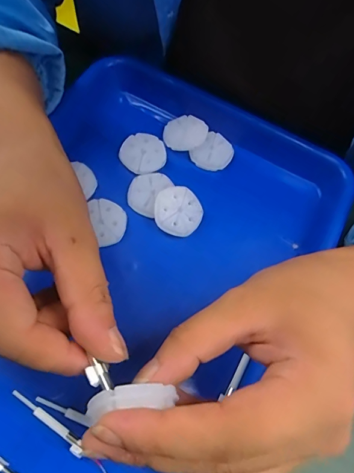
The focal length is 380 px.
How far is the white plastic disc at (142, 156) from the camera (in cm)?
31.5
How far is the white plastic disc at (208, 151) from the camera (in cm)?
32.5
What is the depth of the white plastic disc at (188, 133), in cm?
32.6
